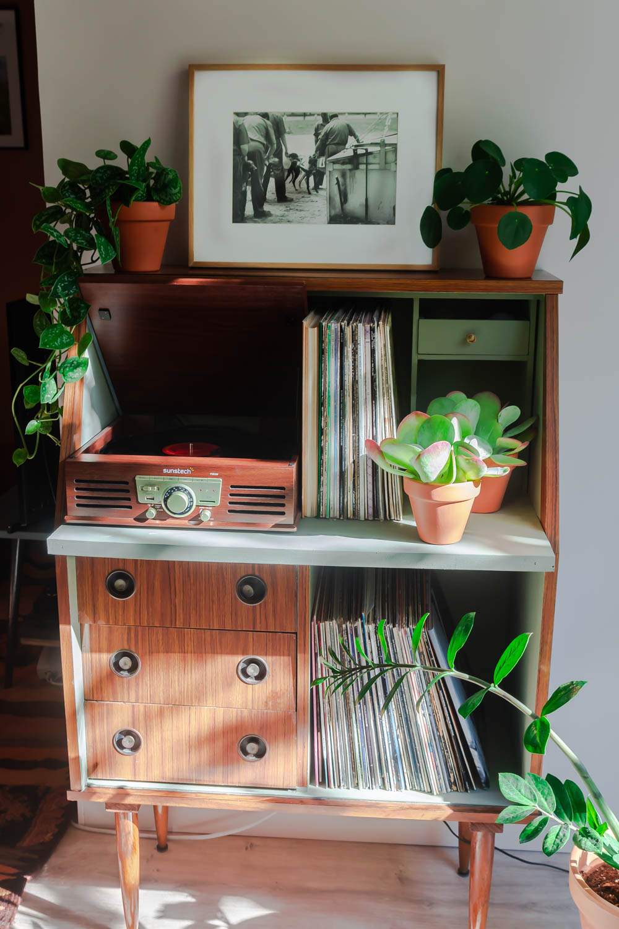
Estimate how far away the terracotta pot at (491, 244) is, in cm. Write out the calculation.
Opposite edges: (470, 221), (553, 221)
Real size ≈ 13.3 cm
Size in pixels = 553 - 470 = 83 px
Focal length ≈ 810 px
Distance = focal length · real size / size in pixels = 810 · 13.3 / 83 = 129.8 cm
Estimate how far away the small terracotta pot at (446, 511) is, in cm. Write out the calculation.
Opposite edges: (404, 488), (480, 488)
Real size ≈ 11.5 cm
Size in pixels = 480 - 404 = 76 px
Distance = focal length · real size / size in pixels = 810 · 11.5 / 76 = 122.6 cm
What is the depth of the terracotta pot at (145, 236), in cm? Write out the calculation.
Opposite edges: (145, 201), (145, 272)
Real size ≈ 11.7 cm
Size in pixels = 272 - 201 = 71 px
Distance = focal length · real size / size in pixels = 810 · 11.7 / 71 = 133.5 cm
